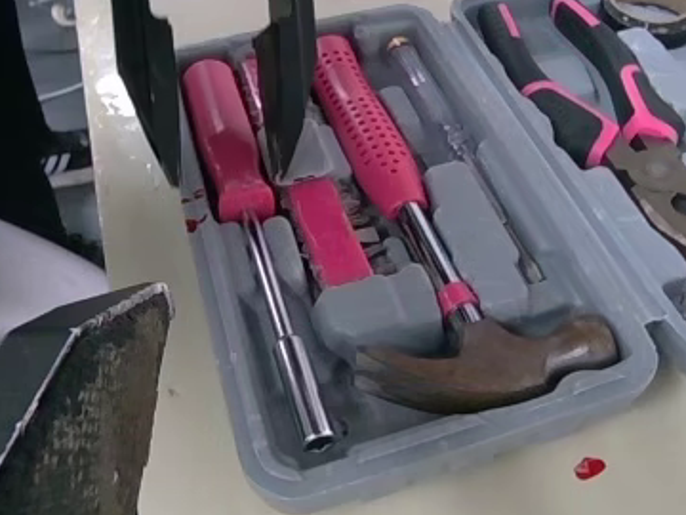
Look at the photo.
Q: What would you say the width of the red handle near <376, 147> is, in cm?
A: approximately 2.0 cm
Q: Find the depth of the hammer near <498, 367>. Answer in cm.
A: approximately 20.2 cm
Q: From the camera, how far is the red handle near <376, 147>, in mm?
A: approximately 261 mm
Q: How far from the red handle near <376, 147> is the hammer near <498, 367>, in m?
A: approximately 0.096 m
